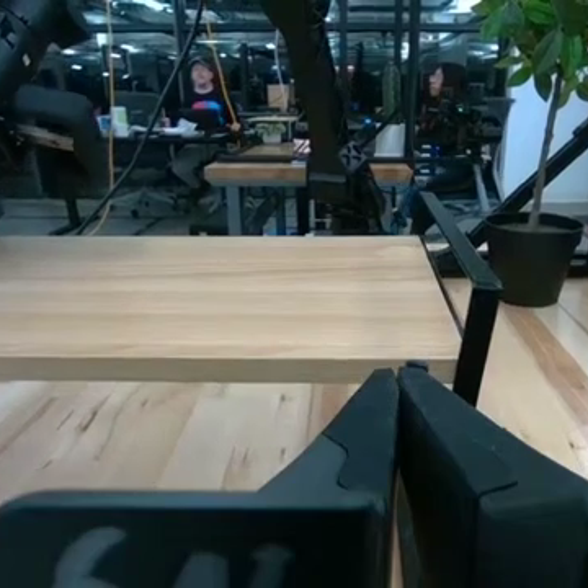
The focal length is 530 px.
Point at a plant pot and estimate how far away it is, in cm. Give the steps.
Pixel: (531, 252)
Edge pixels: (534, 229), (534, 306)
Size in the image = 306 − 229 = 77 px
Real size ≈ 9.6 cm
Distance = focal length × real size / size in the image = 530 × 9.6 / 77 = 66.1 cm
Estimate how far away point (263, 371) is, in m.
0.201
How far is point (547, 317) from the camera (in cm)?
61.6
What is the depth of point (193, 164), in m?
3.014
